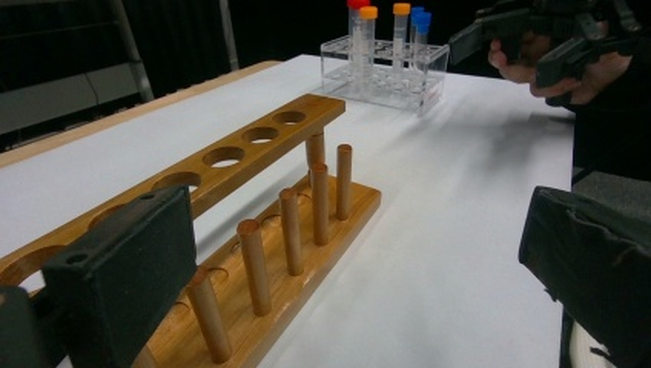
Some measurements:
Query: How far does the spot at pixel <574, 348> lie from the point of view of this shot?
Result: 7.2 in
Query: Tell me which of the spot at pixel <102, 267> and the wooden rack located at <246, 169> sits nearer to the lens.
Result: The spot at pixel <102, 267>
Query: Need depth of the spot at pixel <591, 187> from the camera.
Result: 50.3 in
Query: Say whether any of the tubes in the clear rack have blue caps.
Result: Yes, some do.
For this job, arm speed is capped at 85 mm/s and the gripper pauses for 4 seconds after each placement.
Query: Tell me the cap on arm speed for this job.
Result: The arm speed is capped at 85 mm/s.
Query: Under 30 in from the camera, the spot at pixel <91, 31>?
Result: No
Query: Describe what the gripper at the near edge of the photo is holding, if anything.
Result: The gripper is open and isn't holding anything.
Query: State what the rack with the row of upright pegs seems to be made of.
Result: It seems to be made of wood.
